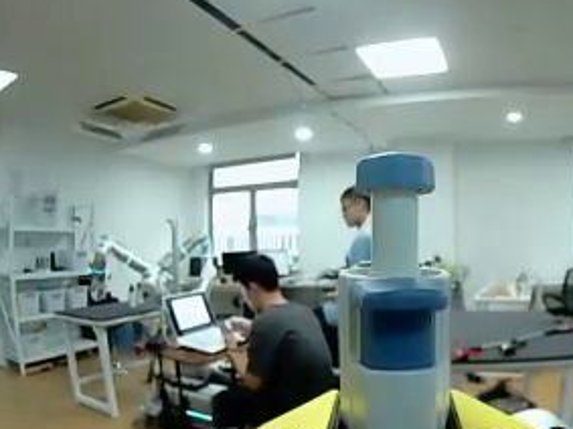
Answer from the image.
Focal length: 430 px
Give the depth of the spot at pixel (237, 195) relative to the camera. (in feet)

20 ft.

Give the depth of the spot at pixel (199, 35) relative to the camera. (in feet)

9 ft.

For this image, is the camera closer to the spot at pixel (203, 393) or not, when compared with the spot at pixel (39, 381)? (yes/no)

Yes.

Is the spot at pixel (294, 144) more in the foreground than the spot at pixel (98, 389)? (yes/no)

No.

How much is the distance from the spot at pixel (237, 195) to the spot at pixel (203, 393) (feet)?

12 ft.

